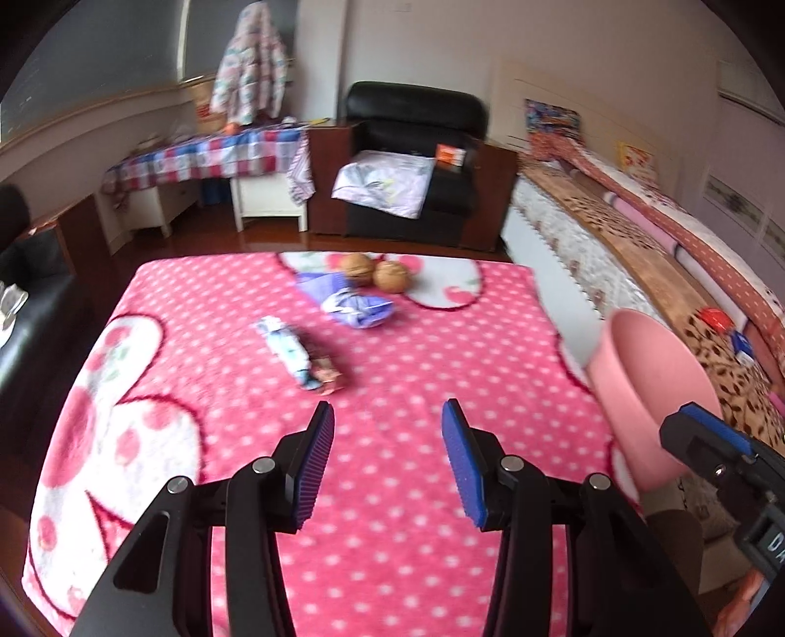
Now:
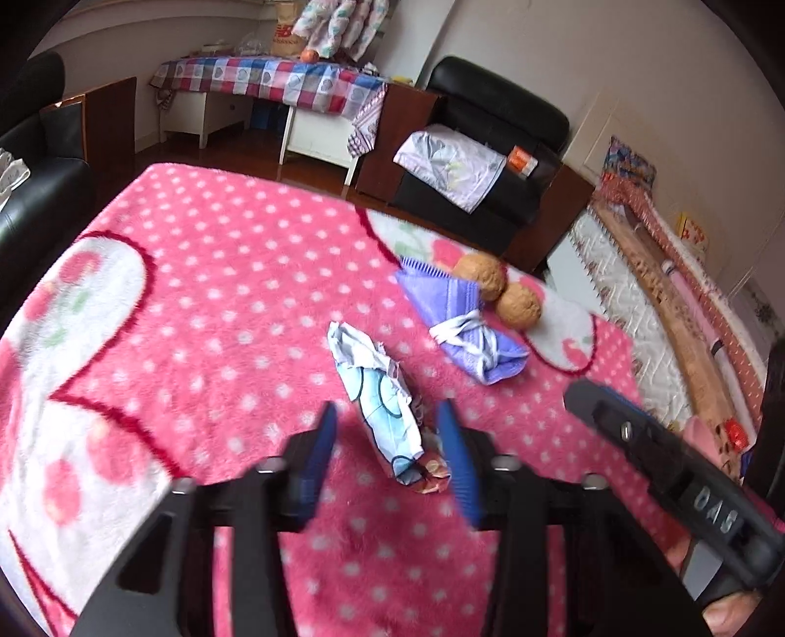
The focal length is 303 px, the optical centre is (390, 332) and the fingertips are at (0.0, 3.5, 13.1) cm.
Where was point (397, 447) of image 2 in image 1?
[296, 366]
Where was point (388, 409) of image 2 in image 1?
[288, 349]
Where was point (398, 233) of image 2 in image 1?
[302, 260]
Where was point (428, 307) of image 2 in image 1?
[317, 296]
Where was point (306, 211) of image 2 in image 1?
[244, 267]
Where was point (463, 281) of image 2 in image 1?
[337, 274]
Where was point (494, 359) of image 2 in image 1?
[366, 312]
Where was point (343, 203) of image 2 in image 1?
[267, 253]
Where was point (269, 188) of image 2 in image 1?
[220, 259]
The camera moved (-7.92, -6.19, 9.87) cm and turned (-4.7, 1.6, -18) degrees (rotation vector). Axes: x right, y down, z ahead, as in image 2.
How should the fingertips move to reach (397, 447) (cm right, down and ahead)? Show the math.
In image 1: (296, 366)
Lens distortion: small
With the camera's turn undone = (296, 366) rotated by (4.7, -1.6, 18) degrees = (285, 309)
Shift in y = 309 − 447 = -138 px
Pixels from centre = 309 − 332 = -23 px
Depth = (focal length × move down − pixels from centre × move ahead) ÷ shift = (303 × (-6.19) − (-23) × 9.87) ÷ (-138) = (-1875.57 − (-227.01)) ÷ (-138) = -1648.56 ÷ (-138) = 11.9 cm
Right of the camera ≈ 0.3 cm
Down from the camera ≈ 4.8 cm
From the fingertips = (right, down, depth) − fingertips = (0.3, 4.8, 11.9) − (0.0, 3.5, 13.1) = (0.3, 1.3, -1.2) cm
If I closed now, would that point be between the fingertips? yes
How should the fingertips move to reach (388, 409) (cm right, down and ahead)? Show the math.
In image 1: (288, 349)
Lens distortion: small
With the camera's turn undone = (288, 349) rotated by (4.7, -1.6, 18) degrees = (282, 290)
Shift in y = 290 − 409 = -119 px
Pixels from centre = 290 − 332 = -42 px
Depth = (focal length × move down − pixels from centre × move ahead) ÷ shift = (303 × (-6.19) − (-42) × 9.87) ÷ (-119) = (-1875.57 − (-414.54)) ÷ (-119) = -1461.03 ÷ (-119) = 12.3 cm
Right of the camera = (x − centre x) × depth ÷ focal length = (388 − 390) × 12.3 ÷ 303 = -0.1 cm
Down from the camera = (y − centre y) × depth ÷ focal length = (409 − 332) × 12.3 ÷ 303 = 3.1 cm
From the fingertips = (right, down, depth) − fingertips = (-0.1, 3.1, 12.3) − (0.0, 3.5, 13.1) = (-0.1, -0.4, -0.8) cm
If I closed now, would that point be between the fingertips? yes
